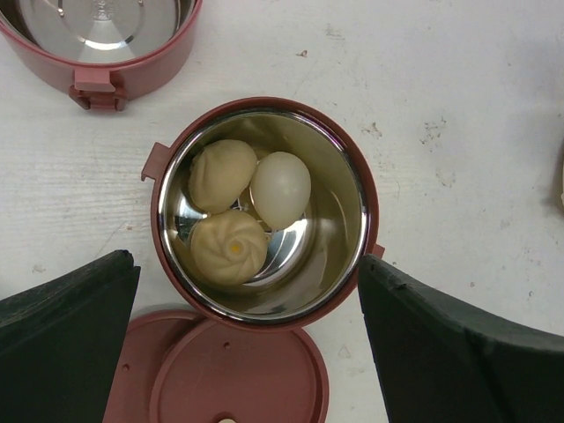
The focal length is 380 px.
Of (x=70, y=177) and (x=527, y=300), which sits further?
(x=527, y=300)

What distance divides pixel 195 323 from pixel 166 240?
4.31 inches

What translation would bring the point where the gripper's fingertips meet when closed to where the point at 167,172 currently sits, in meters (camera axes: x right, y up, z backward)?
(-0.051, 0.041, -0.067)

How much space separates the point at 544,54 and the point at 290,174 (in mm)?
356

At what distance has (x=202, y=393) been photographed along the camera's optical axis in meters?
0.294

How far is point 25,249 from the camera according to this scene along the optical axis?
10.59 inches

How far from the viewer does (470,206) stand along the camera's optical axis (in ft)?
1.311

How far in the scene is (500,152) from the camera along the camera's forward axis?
1.362 feet

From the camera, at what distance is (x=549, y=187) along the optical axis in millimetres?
435

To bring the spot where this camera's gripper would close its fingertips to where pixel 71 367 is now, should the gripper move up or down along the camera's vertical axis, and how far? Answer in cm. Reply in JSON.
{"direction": "down", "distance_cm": 2.2}

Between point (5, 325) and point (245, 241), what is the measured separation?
20.9cm

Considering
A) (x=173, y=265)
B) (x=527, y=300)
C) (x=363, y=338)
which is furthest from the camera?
(x=527, y=300)

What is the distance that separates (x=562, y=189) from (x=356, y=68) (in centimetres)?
27.7

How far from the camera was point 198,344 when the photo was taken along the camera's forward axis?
0.294 metres

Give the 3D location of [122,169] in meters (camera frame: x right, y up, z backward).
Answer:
(-0.126, 0.033, -0.293)

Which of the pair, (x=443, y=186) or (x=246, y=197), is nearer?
(x=246, y=197)

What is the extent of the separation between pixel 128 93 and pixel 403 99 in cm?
25.4

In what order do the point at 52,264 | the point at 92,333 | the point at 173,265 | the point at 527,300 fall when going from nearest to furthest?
the point at 92,333, the point at 173,265, the point at 52,264, the point at 527,300

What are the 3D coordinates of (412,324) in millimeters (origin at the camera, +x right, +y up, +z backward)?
(32, -28, -96)

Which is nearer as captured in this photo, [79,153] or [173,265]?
[173,265]

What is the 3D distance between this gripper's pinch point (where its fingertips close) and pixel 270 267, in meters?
0.170

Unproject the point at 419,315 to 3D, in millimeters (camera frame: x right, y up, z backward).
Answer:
(32, -25, -92)

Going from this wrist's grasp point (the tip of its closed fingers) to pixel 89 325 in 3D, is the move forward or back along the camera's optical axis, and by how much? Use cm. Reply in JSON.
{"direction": "back", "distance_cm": 4.4}

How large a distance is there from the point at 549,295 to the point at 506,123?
192mm

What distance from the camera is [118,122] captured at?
0.294m

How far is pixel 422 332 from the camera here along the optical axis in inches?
3.55

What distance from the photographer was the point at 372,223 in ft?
0.840
